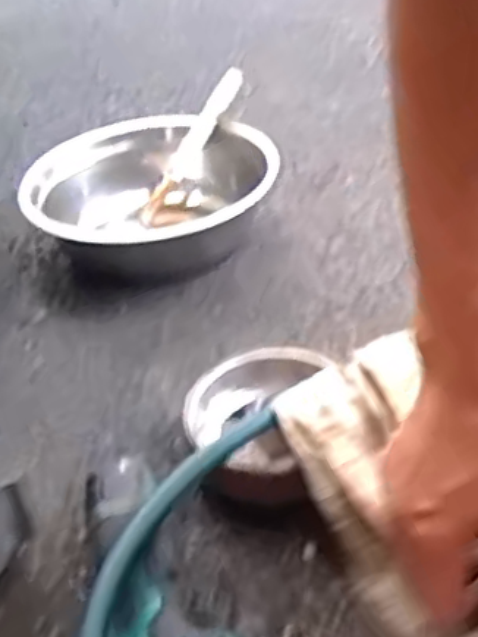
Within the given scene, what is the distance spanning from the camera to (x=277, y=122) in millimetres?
1112

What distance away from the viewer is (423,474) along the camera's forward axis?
1.486 ft

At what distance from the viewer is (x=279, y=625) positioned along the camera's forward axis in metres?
0.528

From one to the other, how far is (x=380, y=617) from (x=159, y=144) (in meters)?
0.591

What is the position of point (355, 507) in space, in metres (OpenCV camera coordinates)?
(0.070, 0.112, 0.527)

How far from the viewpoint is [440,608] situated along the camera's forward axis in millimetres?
491

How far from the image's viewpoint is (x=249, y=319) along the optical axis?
0.764m

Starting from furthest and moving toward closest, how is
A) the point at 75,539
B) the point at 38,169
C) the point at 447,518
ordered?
1. the point at 38,169
2. the point at 75,539
3. the point at 447,518

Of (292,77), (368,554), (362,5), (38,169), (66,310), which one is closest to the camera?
(368,554)

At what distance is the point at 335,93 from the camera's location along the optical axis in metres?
1.170

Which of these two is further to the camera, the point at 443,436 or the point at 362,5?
the point at 362,5

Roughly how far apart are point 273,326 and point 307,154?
13.10 inches

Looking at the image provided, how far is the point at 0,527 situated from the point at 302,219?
0.482 meters

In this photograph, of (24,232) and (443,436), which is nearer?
(443,436)

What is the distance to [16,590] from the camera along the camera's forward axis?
0.556 meters

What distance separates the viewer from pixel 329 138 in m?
1.048

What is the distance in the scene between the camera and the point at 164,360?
72.0 cm

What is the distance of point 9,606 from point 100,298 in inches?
12.72

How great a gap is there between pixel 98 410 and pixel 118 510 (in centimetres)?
16.3

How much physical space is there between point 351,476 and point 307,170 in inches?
20.14

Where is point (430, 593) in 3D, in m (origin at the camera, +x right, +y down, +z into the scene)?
(0.107, 0.153, 0.496)

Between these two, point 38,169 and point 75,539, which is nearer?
point 75,539

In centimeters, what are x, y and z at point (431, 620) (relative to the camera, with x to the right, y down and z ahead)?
(10.7, 16.6, 49.2)
